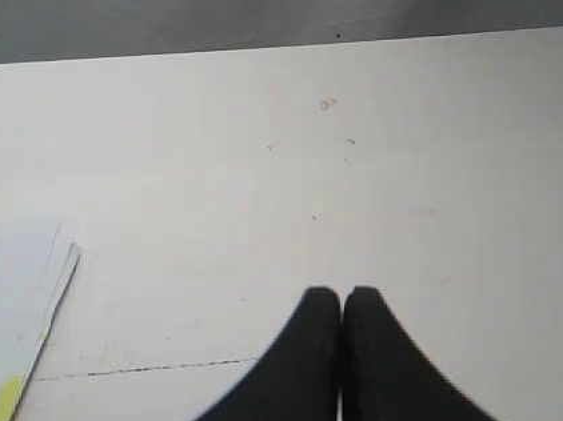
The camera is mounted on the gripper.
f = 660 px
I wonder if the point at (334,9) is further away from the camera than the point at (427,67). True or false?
True.
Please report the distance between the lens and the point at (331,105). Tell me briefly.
Estimated at 22.4 in.
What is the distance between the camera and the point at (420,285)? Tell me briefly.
It's 14.8 in away.
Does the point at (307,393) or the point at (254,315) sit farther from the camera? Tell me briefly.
That would be the point at (254,315).
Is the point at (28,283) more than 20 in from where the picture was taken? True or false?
False.
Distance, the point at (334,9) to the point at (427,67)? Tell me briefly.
15.1 in
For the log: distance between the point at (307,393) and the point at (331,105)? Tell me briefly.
19.8 in or so.
